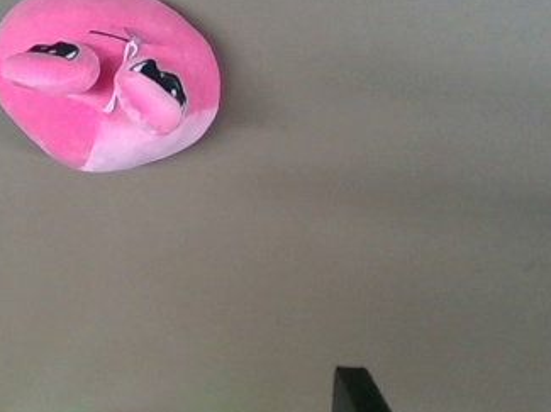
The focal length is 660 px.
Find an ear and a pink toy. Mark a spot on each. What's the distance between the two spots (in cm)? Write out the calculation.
Ear: at (61, 68), depth ≈ 41.5 cm
Pink toy: at (105, 77), depth ≈ 45.2 cm
Difference in the image plane ≈ 2.4 cm
Depth difference = 45.2 − 41.5 = 3.7 cm
Total distance = √(difference in the image plane² + depth difference²) = √(2.4² + 3.7²) = 4.4 cm
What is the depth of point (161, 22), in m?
0.510
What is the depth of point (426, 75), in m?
0.579
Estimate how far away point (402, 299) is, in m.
0.642
